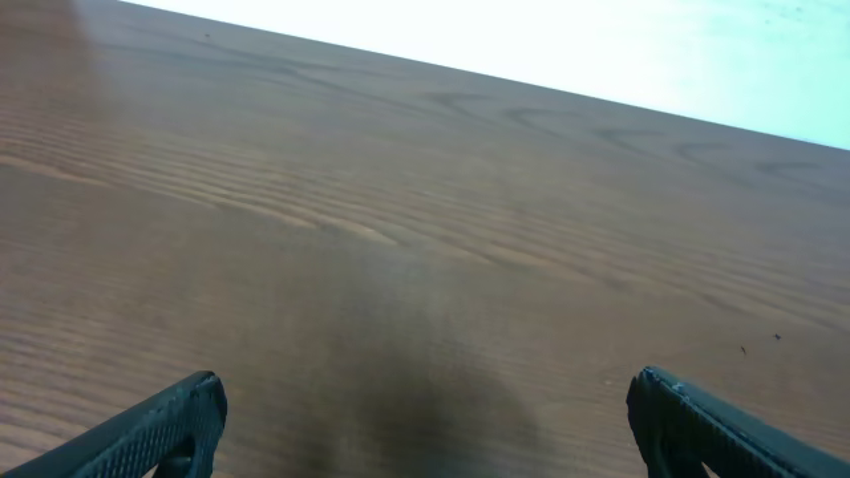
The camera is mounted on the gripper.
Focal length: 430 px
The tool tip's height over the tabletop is 14.0 centimeters.
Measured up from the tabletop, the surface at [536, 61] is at 2.8 centimeters.
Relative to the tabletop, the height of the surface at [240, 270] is 0.0 centimeters.
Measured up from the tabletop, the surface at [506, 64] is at 1.6 centimeters.
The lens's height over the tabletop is 22.9 centimeters.
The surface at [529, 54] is 3.4 centimeters above the tabletop.
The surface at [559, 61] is 3.4 centimeters above the tabletop.
